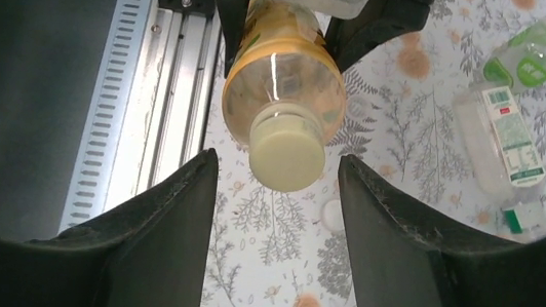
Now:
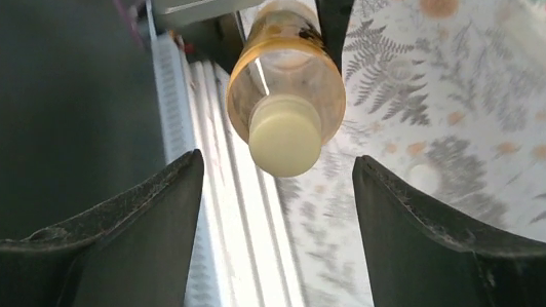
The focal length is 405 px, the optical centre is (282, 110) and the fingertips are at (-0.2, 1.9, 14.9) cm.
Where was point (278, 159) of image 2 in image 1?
[281, 175]
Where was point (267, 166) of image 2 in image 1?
[268, 179]
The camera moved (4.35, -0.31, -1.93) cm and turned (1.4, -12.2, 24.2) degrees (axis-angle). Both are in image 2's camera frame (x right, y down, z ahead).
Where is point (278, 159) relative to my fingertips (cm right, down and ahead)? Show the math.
Match in image 1: (281, 175)
Lens distortion: small
With the camera's turn undone = (281, 175) rotated by (-1.4, 12.2, -24.2) degrees = (396, 163)
Disparity in x = 396 - 278 = 118 px
Pixels from centre = 396 - 282 = 114 px
Depth = (focal length * move right - pixels from centre * move ahead) / disparity = (405 * 4.35 - 114 * (-1.93)) / 118 = (1761.75 - (-220.02)) / 118 = 1981.77 / 118 = 16.8 cm
Right of the camera = (x - centre x) * depth / focal length = (278 - 282) * 16.8 / 405 = -0.2 cm
Down from the camera = (y - centre y) * depth / focal length = (159 - 110) * 16.8 / 405 = 2.0 cm
From the fingertips = (right, down, depth) - fingertips = (-0.2, 2.0, 16.8) - (-0.2, 1.9, 14.9) = (0.0, 0.1, 1.9) cm
Between the fingers? maybe
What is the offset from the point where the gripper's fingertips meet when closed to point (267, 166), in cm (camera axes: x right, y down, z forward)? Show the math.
Match in image 1: (268, 179)
Lens distortion: small
With the camera's turn undone = (268, 179) rotated by (-1.4, 12.2, -24.2) degrees = (385, 172)
Disparity in x = 385 - 267 = 118 px
Pixels from centre = 385 - 282 = 103 px
Depth = (focal length * move right - pixels from centre * move ahead) / disparity = (405 * 4.35 - 103 * (-1.93)) / 118 = (1761.75 - (-198.79)) / 118 = 1960.54 / 118 = 16.6 cm
Right of the camera = (x - centre x) * depth / focal length = (267 - 282) * 16.6 / 405 = -0.6 cm
Down from the camera = (y - centre y) * depth / focal length = (166 - 110) * 16.6 / 405 = 2.3 cm
From the fingertips = (right, down, depth) - fingertips = (-0.6, 2.3, 16.6) - (-0.2, 1.9, 14.9) = (-0.4, 0.4, 1.7) cm
Between the fingers? maybe
